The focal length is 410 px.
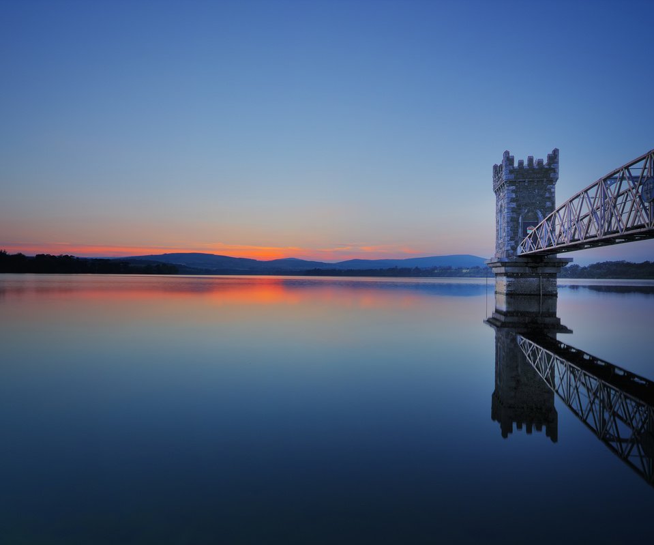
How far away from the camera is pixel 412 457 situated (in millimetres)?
5004

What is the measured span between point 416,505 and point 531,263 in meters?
31.1

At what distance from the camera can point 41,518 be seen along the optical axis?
11.9ft

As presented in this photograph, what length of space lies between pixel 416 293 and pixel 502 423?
43.7m

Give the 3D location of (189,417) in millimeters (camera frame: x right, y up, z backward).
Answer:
(-2161, -2270, -6437)

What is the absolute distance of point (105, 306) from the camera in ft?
84.8

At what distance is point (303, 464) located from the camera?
4.77 meters

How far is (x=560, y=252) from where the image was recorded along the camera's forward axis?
27001mm

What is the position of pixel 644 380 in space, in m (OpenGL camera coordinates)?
(7.30, -2.50, -9.44)

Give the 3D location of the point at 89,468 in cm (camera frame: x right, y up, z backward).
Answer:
(-266, -220, -460)

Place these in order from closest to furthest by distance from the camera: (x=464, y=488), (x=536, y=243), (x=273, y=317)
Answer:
1. (x=464, y=488)
2. (x=273, y=317)
3. (x=536, y=243)

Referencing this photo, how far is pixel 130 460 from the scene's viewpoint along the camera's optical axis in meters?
4.80

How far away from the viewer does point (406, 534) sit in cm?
345

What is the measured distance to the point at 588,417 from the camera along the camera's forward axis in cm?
674

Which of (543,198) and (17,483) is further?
(543,198)

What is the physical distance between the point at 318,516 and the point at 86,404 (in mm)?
5285

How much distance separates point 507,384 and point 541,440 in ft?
10.9

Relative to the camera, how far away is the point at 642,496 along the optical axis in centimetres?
421

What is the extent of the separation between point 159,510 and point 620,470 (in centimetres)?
507

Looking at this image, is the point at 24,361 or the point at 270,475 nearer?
the point at 270,475

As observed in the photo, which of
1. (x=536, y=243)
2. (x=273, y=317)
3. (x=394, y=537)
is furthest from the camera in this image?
(x=536, y=243)

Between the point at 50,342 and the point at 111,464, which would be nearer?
the point at 111,464

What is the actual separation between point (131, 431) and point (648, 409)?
8395 mm
